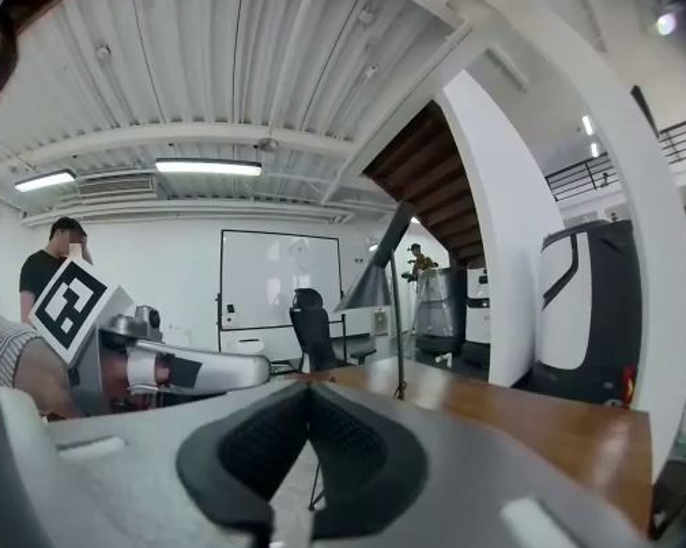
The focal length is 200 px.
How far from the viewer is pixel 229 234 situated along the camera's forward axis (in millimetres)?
1638

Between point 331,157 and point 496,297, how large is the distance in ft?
8.120

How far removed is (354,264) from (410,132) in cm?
254.0

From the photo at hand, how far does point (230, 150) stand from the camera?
6.845ft

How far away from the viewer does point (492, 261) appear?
46.81 inches

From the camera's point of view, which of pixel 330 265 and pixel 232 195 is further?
pixel 232 195

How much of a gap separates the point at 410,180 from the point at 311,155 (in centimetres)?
137.1

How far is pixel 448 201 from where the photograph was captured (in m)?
2.639

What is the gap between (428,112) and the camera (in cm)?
173.9

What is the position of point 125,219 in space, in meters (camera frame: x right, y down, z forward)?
(-3.475, -0.941, 2.203)

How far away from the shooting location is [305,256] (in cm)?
203.3

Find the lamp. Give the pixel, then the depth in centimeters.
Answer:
(374,290), 47.2 centimeters

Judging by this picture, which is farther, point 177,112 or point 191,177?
point 191,177

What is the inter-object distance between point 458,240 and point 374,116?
2.233 m

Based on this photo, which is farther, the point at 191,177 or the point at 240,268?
the point at 191,177

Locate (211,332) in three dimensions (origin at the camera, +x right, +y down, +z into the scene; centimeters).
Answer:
(-202.4, 91.9, 272.9)

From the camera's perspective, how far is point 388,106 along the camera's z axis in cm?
164.7

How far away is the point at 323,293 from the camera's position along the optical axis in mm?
2081
